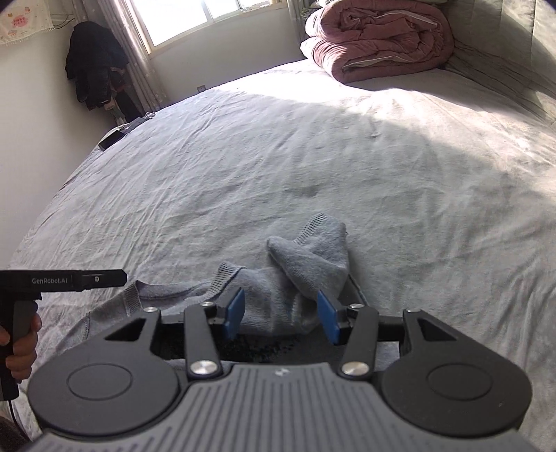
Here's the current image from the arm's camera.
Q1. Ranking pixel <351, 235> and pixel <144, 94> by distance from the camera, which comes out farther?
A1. pixel <144, 94>

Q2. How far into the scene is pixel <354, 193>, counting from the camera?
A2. approximately 36.1 cm

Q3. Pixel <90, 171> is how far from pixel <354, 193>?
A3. approximately 126.1 cm

